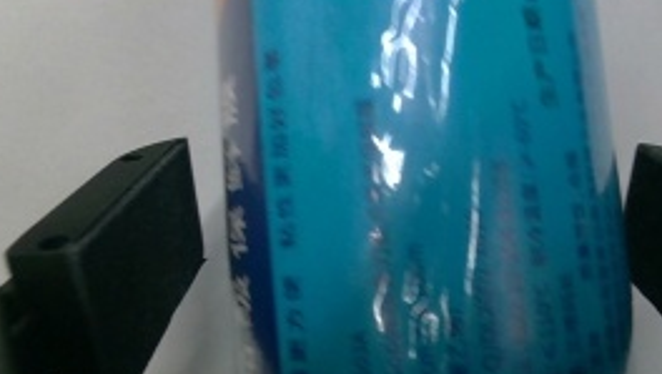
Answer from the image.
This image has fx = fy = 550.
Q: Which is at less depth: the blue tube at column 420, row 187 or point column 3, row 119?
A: The blue tube at column 420, row 187.
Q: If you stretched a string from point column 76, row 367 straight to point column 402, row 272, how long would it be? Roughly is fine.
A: 4 centimeters.
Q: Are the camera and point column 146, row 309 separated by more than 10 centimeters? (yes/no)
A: No.
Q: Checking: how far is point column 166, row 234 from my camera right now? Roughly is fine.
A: 9 centimeters.
